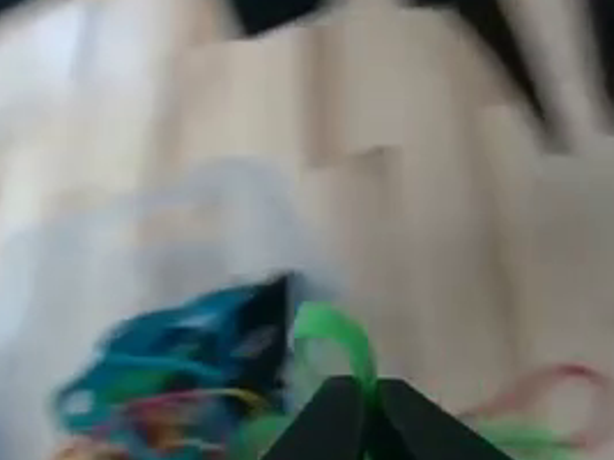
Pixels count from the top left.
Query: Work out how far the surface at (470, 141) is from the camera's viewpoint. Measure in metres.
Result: 0.327 m
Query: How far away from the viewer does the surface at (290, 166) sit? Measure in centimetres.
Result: 37.1 cm
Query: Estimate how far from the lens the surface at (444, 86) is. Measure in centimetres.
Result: 35.0 cm
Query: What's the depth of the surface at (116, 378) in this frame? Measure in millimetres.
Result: 297 mm
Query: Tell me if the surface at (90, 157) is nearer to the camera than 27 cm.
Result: no
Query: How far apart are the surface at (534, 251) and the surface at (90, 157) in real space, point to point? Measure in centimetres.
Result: 28.4 cm
